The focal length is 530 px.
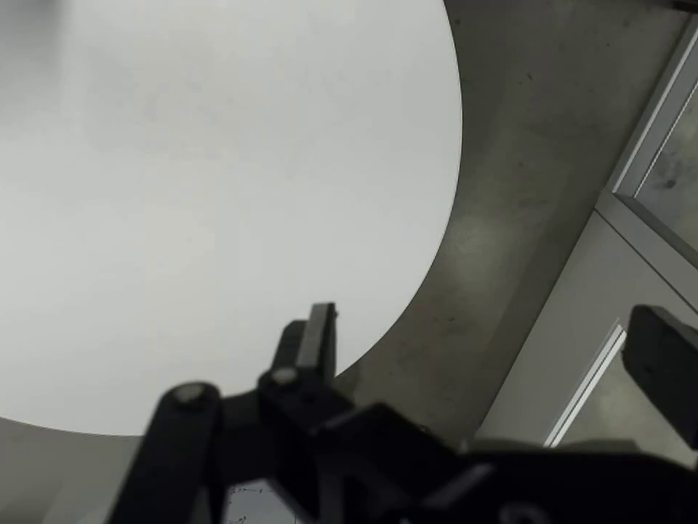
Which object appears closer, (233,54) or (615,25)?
(233,54)

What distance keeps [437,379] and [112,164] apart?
1.31 metres

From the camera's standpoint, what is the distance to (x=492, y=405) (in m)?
1.75

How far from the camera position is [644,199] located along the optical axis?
131.5 centimetres

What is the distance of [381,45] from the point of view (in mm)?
553

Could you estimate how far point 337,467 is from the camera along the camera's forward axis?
95 millimetres

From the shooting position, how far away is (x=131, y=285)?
0.71 metres

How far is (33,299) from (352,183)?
44.9 centimetres

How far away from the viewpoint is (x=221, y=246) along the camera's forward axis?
67.8 cm

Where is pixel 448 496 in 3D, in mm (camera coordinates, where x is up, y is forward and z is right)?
(-34, 76, 14)

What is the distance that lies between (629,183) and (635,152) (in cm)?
7.7

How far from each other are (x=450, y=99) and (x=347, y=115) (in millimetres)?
113

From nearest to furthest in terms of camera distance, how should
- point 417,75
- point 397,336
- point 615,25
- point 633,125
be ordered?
point 417,75
point 615,25
point 633,125
point 397,336

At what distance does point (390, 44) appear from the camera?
1.812 ft

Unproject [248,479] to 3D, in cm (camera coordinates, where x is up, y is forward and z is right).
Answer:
(-4.7, 11.6, -2.1)

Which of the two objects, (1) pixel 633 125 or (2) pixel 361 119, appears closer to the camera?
(2) pixel 361 119

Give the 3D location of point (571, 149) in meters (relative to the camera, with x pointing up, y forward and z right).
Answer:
(0.284, 1.319, 0.563)

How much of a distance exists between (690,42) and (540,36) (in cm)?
32.7

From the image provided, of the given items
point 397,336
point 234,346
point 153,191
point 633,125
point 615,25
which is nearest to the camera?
point 153,191

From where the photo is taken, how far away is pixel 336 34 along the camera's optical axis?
551mm

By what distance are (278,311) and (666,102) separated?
41.39 inches

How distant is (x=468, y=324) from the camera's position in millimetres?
1591

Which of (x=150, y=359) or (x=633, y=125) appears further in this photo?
(x=633, y=125)
